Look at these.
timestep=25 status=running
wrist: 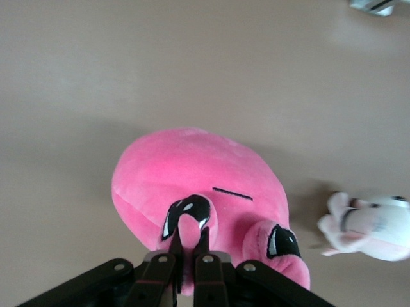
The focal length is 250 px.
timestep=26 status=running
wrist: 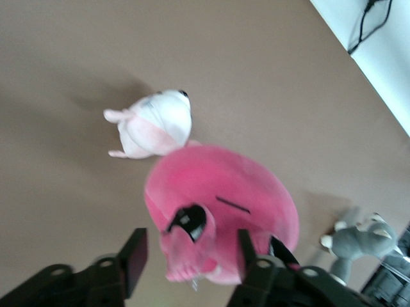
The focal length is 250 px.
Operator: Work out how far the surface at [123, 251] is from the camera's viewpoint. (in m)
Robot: 0.127m
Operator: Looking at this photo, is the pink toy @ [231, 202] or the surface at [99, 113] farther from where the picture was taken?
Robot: The surface at [99, 113]
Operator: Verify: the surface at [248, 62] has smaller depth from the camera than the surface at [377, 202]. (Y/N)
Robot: Y
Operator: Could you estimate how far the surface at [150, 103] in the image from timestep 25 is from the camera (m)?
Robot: 0.478m
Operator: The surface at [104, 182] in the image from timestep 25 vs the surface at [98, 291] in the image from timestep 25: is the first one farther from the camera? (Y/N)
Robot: Y
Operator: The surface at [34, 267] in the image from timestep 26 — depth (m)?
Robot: 0.515m
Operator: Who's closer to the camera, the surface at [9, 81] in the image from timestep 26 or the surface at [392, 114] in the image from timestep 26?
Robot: The surface at [9, 81] in the image from timestep 26
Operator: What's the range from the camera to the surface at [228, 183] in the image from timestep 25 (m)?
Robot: 0.200m
